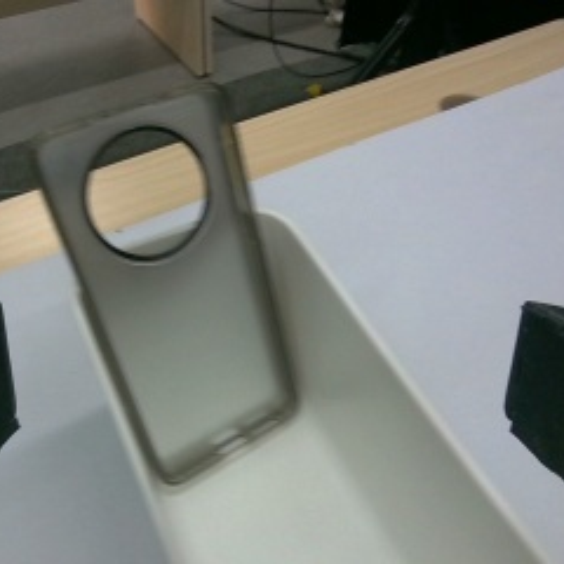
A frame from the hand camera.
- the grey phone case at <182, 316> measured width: 80 mm
